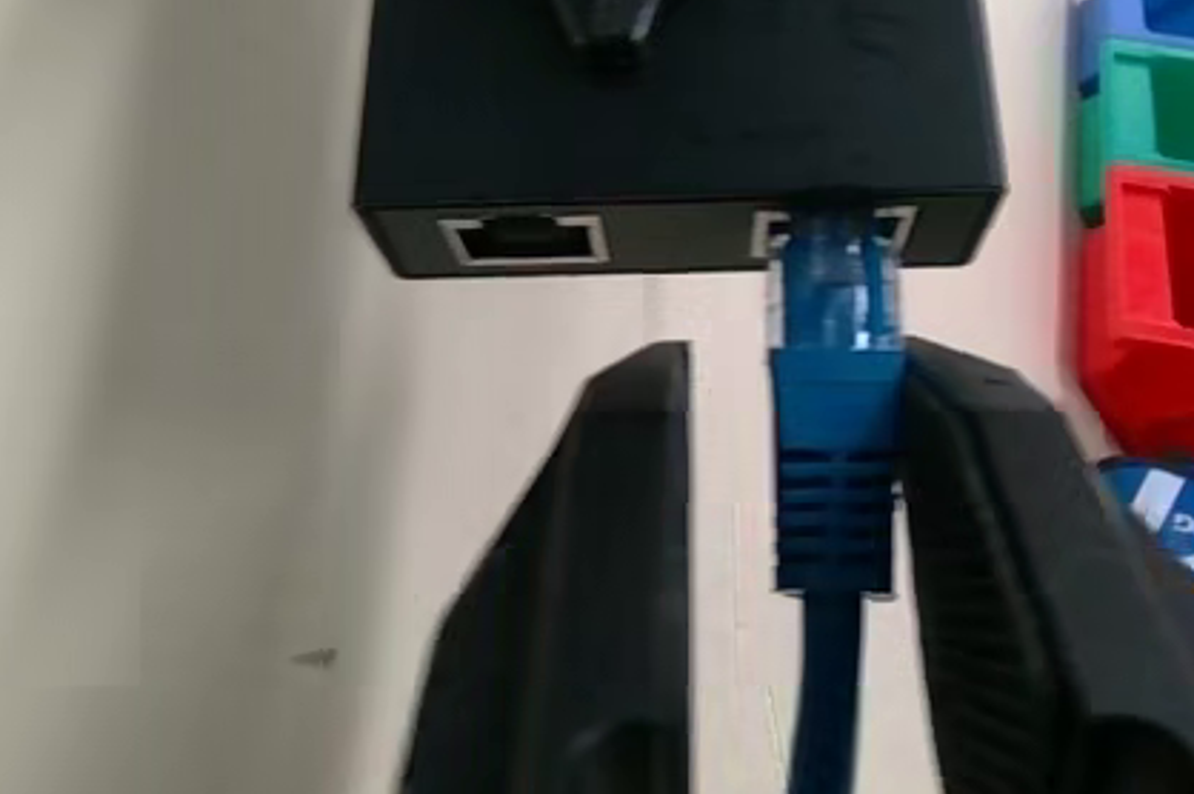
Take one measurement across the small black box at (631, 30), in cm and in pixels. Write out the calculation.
Real size ≈ 5.9 cm
Edge pixels: (371, 37), (982, 21)
Size in pixels = √((982 - 371)² + (37 - 21)²) = 611 px
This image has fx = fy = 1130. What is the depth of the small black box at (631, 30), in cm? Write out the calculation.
Depth = focal length · real size / size in pixels = 1130 · 5.9 / 611 = 10.9 cm
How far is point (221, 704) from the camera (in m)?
0.17
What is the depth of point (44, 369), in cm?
16.3
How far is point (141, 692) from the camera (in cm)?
15.9
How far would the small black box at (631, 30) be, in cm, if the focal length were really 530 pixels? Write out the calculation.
Depth = focal length · real size / size in pixels = 530 · 5.9 / 611 = 5.1 cm
